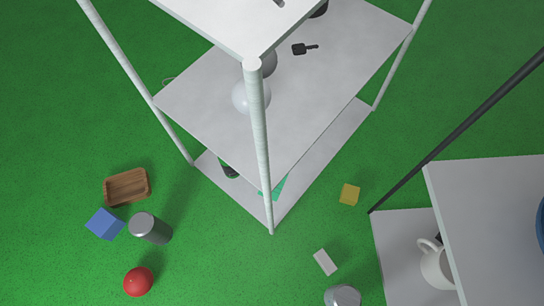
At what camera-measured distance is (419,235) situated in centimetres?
71.2

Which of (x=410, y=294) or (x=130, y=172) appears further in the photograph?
(x=130, y=172)

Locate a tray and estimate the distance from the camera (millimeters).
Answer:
(126, 187), 791 millimeters

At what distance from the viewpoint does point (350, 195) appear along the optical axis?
2.406ft

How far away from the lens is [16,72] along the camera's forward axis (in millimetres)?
967

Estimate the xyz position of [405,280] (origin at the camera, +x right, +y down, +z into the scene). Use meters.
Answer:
(0.295, 0.283, 0.672)

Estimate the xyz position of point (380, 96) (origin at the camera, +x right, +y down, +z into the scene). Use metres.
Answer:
(0.290, -0.150, 0.812)

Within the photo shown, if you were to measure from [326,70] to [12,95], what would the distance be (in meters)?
0.968

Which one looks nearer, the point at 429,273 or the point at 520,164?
the point at 520,164

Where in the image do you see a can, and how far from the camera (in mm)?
[150,228], 617 mm

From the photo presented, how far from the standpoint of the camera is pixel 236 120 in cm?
52.3

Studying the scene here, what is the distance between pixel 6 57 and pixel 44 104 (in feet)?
0.858

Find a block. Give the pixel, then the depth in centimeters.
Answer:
(105, 224), 70.2 centimeters

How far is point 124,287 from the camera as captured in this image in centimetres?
64.8

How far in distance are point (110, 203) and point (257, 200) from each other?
36.4 centimetres

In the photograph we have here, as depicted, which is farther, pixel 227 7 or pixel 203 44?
pixel 203 44

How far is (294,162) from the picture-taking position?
1.601 ft

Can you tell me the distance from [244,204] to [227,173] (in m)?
0.087

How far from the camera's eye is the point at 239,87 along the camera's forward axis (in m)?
0.476

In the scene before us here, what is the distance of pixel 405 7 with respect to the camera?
3.446 feet
